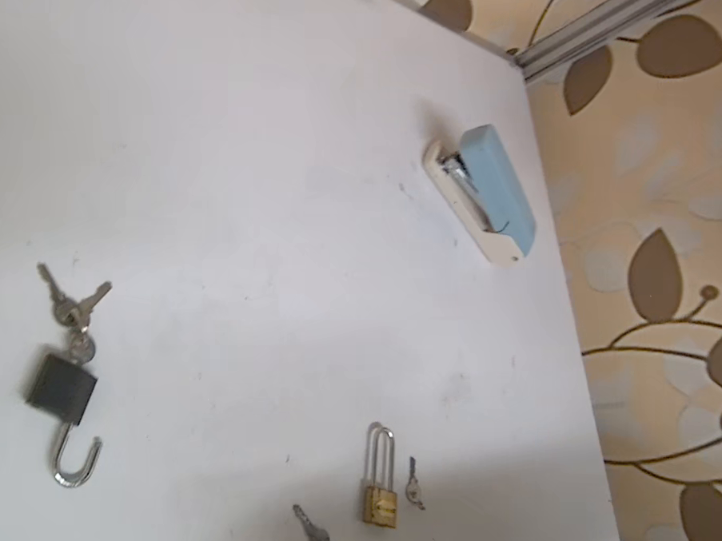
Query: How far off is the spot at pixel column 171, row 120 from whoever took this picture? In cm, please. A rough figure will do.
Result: The spot at pixel column 171, row 120 sits about 38 cm away.
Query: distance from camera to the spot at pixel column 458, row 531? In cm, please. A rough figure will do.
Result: Around 50 cm.
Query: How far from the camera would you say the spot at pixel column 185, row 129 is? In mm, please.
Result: About 386 mm.
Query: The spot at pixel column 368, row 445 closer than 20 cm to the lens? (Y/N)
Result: N
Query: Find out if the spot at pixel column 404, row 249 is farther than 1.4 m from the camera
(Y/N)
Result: N
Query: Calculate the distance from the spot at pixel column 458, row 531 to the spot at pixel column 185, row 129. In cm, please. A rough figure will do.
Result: About 40 cm.
